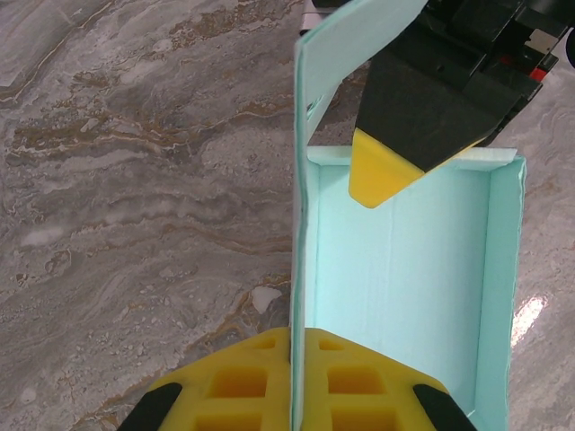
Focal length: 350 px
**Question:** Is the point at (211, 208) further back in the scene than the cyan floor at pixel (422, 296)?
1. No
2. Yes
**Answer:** 2

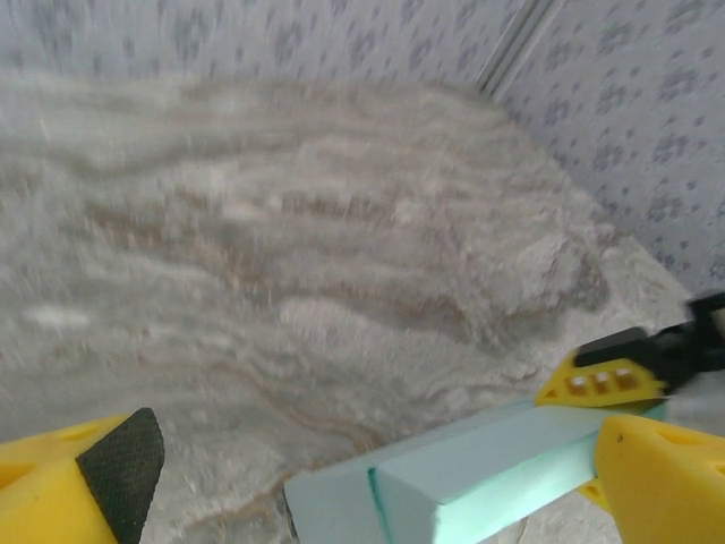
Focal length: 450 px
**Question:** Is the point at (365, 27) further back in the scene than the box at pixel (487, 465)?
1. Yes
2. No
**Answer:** 1

